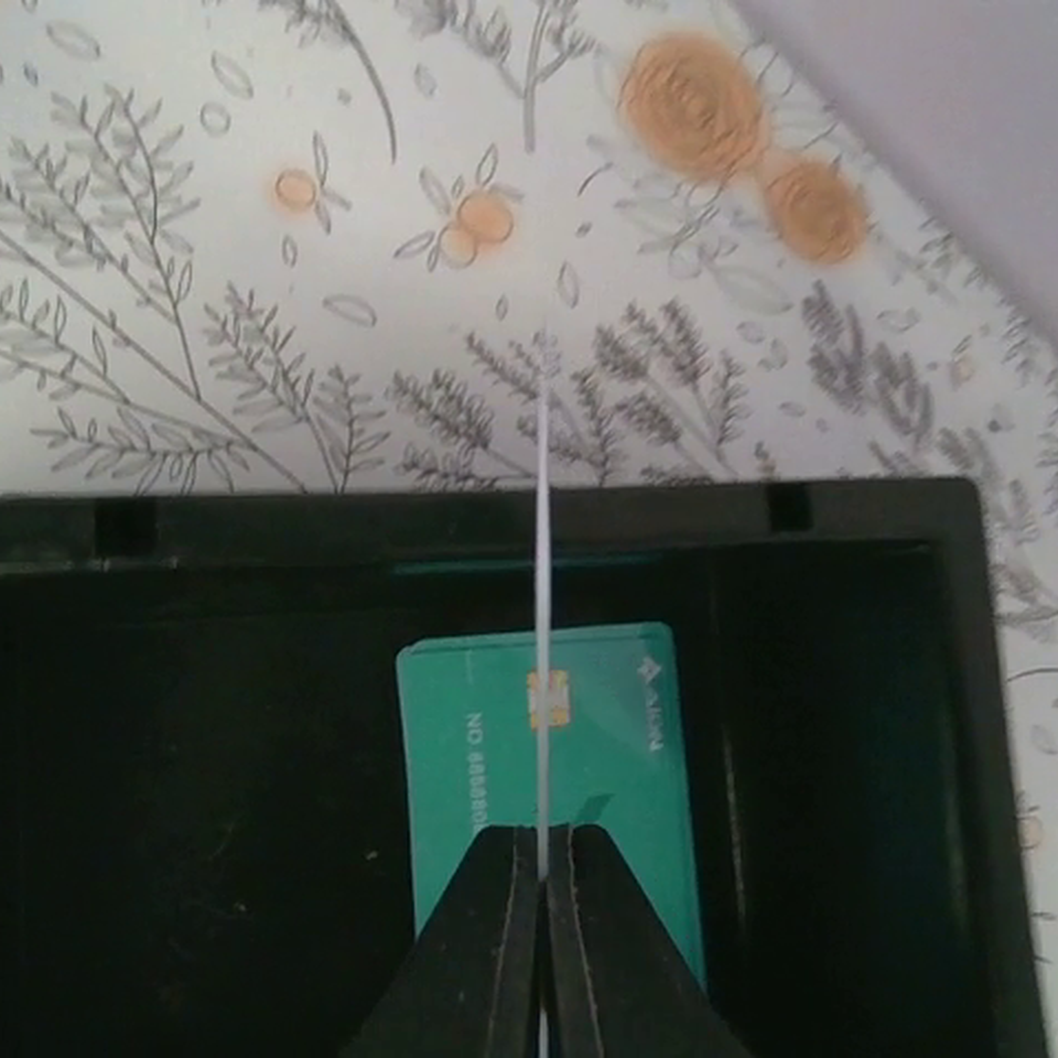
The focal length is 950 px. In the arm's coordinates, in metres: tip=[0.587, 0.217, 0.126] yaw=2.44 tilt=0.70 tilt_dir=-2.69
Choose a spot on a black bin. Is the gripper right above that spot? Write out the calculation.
Black bin: at (100, 792)
Spot straight below the gripper: (411, 803)
Gap right in the picture: about -0.056 m
Gap up in the picture: about 0.003 m
Picture right, in the arm's axes = (cos(yaw), sin(yaw)) = (cos(2.44), sin(2.44)) = (-0.764, 0.645)
Picture up, in the arm's axes = (-sin(yaw), cos(yaw)) = (-0.645, -0.764)
Move = gap right * picture right + gap up * picture up = -0.056 * (-0.764, 0.645) + 0.003 * (-0.645, -0.764) = (0.041, -0.038) m
Goal = tip + move = (0.587, 0.217) + (0.041, -0.038) = (0.628, 0.179) m
Distance to move = sqrt(0.041^2 + (-0.038)^2) = 0.056 m
Lined up (within 0.02 m)? 0.056 >= 0.02, so no
